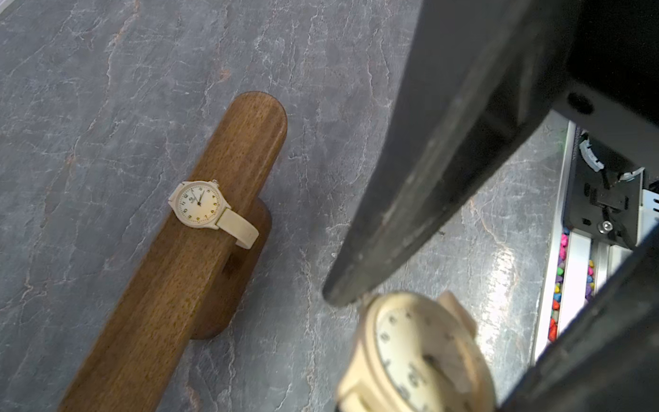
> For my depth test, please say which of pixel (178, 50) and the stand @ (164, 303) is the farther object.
pixel (178, 50)
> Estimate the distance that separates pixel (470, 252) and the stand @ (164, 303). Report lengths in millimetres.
260 millimetres
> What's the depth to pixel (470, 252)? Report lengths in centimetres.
30.2 centimetres
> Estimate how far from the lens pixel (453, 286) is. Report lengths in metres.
0.293 metres
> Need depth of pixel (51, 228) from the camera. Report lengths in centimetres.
34.9 centimetres
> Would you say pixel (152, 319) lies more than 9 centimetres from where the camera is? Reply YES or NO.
YES
